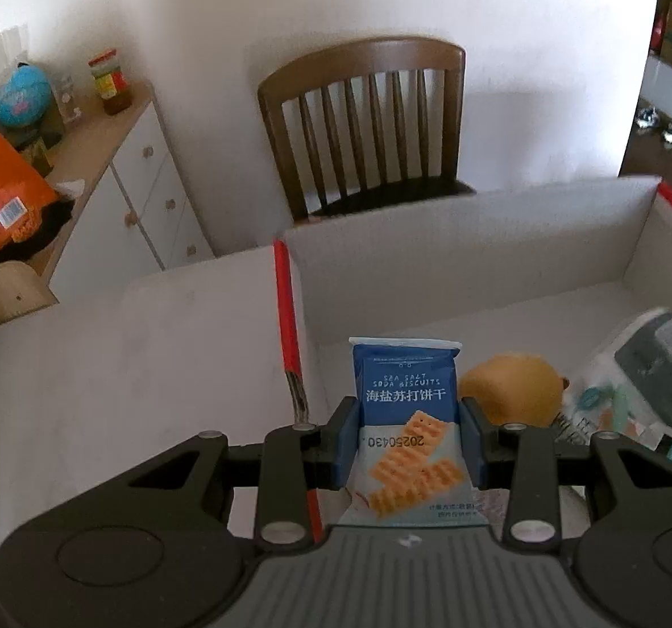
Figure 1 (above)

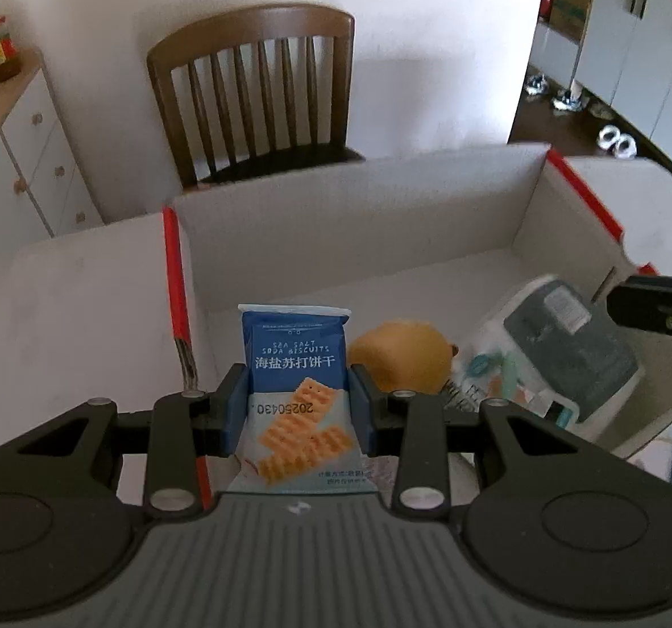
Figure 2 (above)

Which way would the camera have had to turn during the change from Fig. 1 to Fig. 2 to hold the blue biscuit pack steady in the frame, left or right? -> left
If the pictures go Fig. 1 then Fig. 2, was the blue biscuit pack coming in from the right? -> yes
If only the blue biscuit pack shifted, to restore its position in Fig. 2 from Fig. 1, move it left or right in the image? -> left
